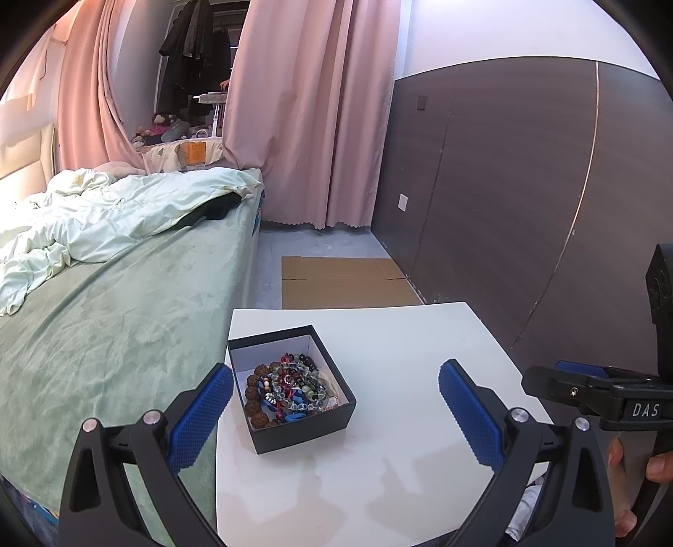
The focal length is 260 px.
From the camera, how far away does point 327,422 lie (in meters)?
0.231

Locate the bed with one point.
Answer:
(105, 320)

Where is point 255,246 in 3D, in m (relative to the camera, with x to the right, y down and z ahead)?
(-0.392, -0.201, 1.196)

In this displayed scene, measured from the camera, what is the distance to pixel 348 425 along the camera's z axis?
26.5 centimetres

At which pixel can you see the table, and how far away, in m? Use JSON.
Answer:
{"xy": [404, 337], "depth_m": 0.398}

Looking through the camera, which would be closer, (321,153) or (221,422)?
(221,422)

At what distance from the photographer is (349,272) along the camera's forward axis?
1.440m

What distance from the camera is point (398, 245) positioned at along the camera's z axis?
5.075ft

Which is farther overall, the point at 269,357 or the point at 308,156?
the point at 308,156

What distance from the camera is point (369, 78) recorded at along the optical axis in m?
1.247

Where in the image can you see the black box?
(295, 415)

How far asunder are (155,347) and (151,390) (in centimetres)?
7.7

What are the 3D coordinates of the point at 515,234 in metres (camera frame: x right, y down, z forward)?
(0.589, -0.176, 0.692)

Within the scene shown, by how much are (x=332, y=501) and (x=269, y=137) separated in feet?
5.563

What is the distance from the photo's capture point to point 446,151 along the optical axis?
3.292 feet

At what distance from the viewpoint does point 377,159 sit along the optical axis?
1.613m

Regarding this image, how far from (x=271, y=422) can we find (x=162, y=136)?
2.424 meters

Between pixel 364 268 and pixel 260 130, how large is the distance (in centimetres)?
106.7

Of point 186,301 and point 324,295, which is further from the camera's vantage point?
point 324,295

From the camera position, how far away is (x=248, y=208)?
2.901 ft
